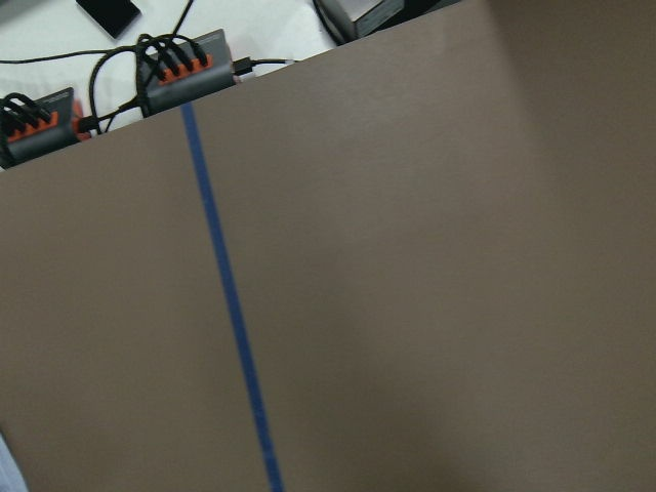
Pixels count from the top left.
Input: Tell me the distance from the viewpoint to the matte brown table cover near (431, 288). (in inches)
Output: 13.6
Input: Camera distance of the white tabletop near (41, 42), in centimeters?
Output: 53.0
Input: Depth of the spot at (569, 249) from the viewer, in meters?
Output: 0.334
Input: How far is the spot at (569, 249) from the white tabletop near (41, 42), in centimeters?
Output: 57.8
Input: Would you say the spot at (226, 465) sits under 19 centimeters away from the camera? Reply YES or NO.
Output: NO
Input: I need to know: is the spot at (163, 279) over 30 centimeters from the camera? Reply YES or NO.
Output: YES
